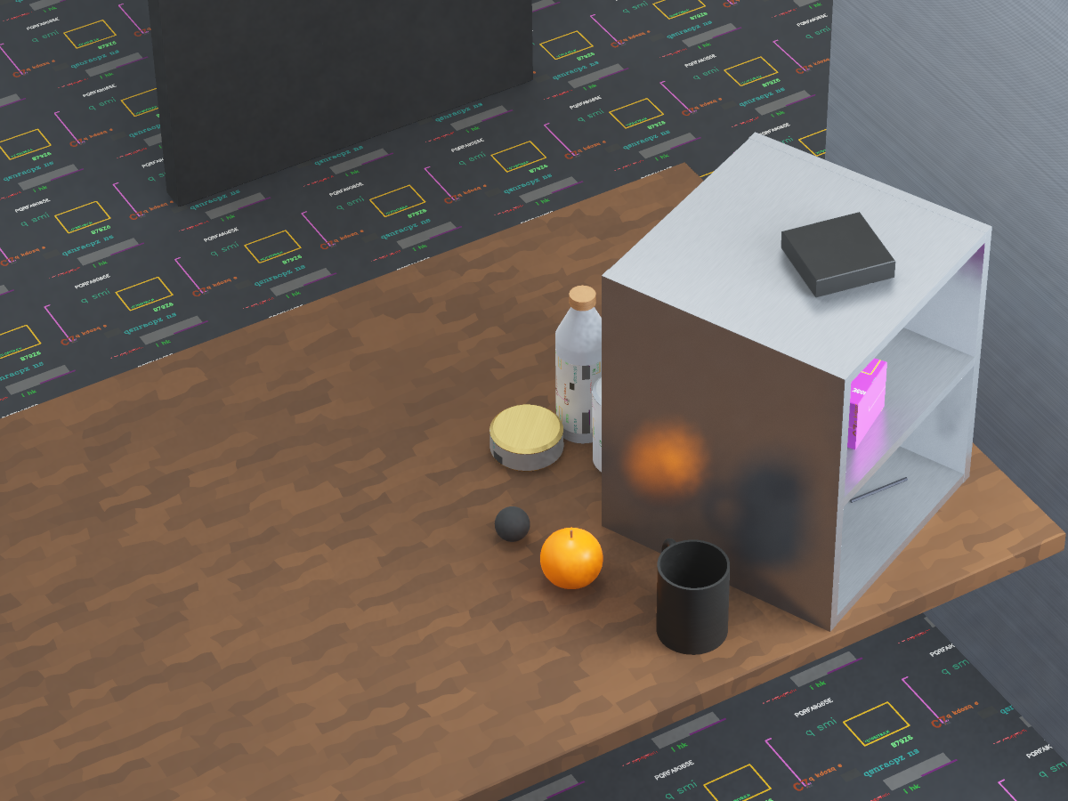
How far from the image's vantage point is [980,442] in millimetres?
4673

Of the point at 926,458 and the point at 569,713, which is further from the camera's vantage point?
the point at 926,458

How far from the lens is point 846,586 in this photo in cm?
401.9

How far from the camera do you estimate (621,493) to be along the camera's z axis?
159.93 inches

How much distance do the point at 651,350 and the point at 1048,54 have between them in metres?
0.662

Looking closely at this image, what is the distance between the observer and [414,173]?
18.820ft

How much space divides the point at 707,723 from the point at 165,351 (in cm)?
109.4

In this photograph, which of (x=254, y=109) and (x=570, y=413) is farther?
(x=254, y=109)

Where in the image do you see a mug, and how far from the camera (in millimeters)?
(692, 596), 3902 millimeters

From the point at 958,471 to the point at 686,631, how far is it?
0.423 metres

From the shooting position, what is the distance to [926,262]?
12.753 feet

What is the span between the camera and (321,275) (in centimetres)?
554.7

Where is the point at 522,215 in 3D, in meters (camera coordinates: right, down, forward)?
(-0.017, -0.286, 5.652)

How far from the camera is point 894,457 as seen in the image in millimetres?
4178

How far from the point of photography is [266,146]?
569.5 cm

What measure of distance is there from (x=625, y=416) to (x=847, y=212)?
1.077 ft

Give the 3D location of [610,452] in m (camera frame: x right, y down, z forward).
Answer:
(0.084, 0.058, 4.034)
